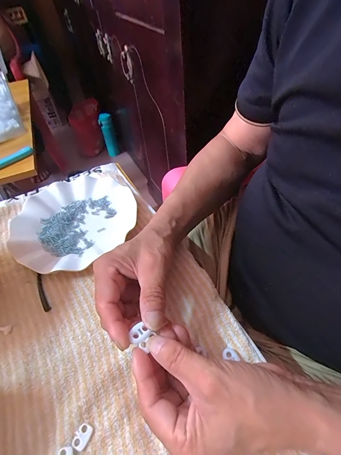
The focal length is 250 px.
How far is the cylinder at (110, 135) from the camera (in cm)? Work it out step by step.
Edge pixels: (102, 113), (114, 157)
True span ≈ 25.0 cm
Span in the image = √((114 − 102)² + (157 − 113)²) = 46 px
Depth = focal length × true span ÷ span in the image = 250 × 25.0 ÷ 46 = 135.9 cm
